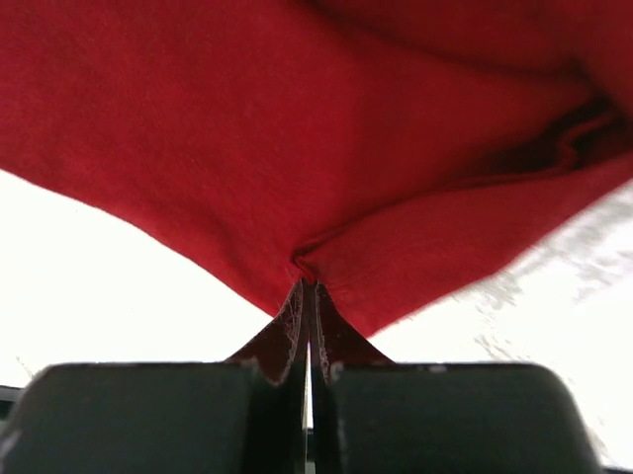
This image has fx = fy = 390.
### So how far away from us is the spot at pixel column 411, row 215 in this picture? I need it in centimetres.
14.7

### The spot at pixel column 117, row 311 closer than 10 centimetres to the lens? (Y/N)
N

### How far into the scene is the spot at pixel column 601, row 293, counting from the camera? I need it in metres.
0.168

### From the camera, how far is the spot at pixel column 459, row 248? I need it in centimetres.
15.0

